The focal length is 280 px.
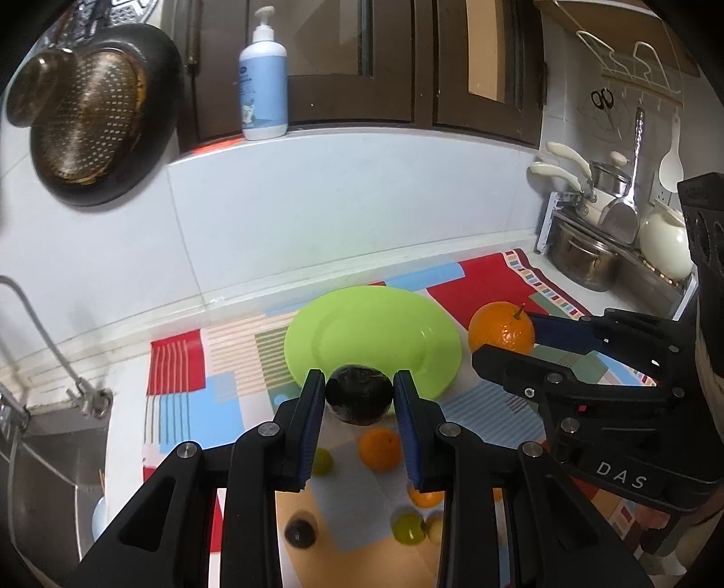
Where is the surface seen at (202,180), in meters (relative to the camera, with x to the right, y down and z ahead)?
(-0.182, -0.147, 0.261)

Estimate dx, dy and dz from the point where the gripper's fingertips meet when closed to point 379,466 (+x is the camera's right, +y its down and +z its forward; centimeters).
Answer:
(1.8, 10.1, 7.8)

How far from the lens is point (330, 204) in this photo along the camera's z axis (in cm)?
35.0

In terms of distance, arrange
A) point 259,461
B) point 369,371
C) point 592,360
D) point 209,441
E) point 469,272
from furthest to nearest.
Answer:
1. point 469,272
2. point 592,360
3. point 209,441
4. point 369,371
5. point 259,461

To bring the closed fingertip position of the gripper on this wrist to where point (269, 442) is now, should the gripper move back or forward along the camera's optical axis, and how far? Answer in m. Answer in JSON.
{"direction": "back", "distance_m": 0.060}

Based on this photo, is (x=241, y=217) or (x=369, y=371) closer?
(x=369, y=371)

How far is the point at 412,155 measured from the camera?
349mm

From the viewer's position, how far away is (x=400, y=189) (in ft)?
1.232

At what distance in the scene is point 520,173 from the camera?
44.5 centimetres

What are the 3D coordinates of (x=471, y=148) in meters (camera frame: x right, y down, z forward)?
(0.185, -0.260, 0.374)

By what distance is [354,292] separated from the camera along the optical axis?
408 millimetres

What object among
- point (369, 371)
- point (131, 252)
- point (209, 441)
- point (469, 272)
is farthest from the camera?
point (469, 272)

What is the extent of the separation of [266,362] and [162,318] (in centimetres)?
17.3

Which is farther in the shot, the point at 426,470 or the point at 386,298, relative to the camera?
the point at 386,298

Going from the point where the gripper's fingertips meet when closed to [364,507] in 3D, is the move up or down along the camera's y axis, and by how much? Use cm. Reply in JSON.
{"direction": "down", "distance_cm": 13.8}

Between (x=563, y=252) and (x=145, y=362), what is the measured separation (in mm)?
817

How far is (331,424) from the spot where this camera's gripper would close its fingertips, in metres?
0.159

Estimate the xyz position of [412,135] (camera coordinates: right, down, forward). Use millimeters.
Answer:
(74, -240, 330)

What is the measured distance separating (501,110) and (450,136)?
209mm

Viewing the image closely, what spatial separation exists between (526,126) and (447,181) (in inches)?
13.23

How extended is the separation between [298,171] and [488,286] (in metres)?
0.358

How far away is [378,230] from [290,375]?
0.242m

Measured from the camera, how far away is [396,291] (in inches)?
16.10

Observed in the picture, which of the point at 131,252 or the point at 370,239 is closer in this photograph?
the point at 131,252

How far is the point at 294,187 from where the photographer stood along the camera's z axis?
12.46 inches

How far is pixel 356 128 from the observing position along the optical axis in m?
0.333

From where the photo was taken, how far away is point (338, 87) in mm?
307
